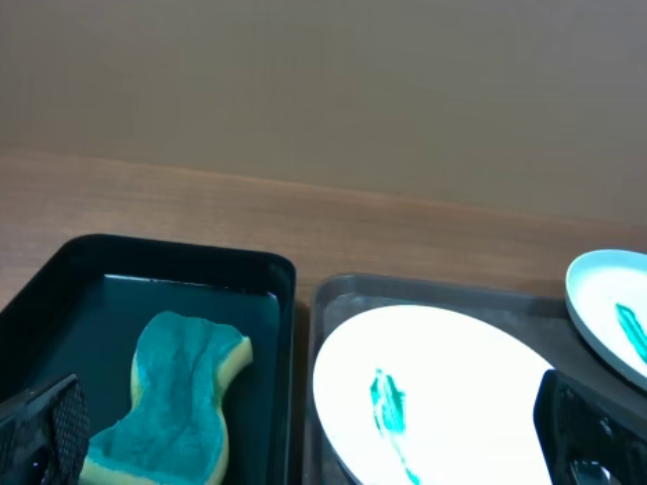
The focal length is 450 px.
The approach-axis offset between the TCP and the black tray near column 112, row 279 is 0.253 m.
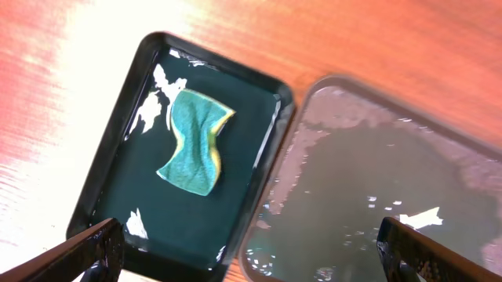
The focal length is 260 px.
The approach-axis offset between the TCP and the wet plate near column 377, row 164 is 0.230 m.
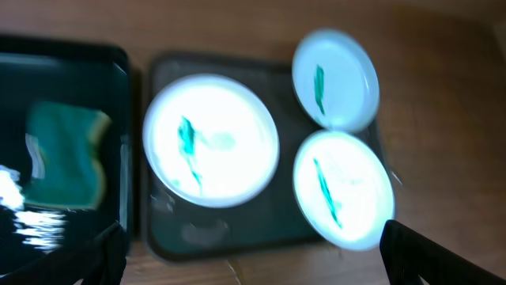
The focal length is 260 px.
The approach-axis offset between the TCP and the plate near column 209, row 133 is 0.268 m.
